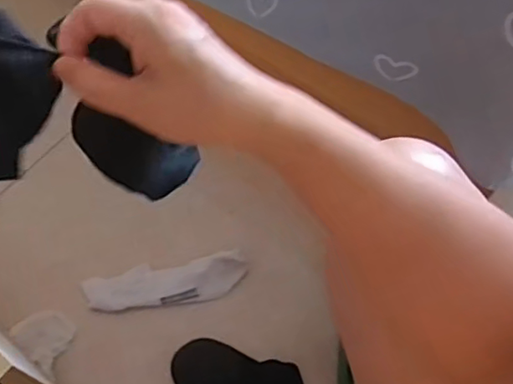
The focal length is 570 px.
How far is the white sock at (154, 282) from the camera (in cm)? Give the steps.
Edge pixels: (85, 298), (247, 270)
True size ≈ 22.4 cm
Size in pixels = sqrt((247 - 85)^2 + (298 - 270)^2) = 164 px
Distance = focal length * true size / size in pixels = 570 * 22.4 / 164 = 77.9 cm
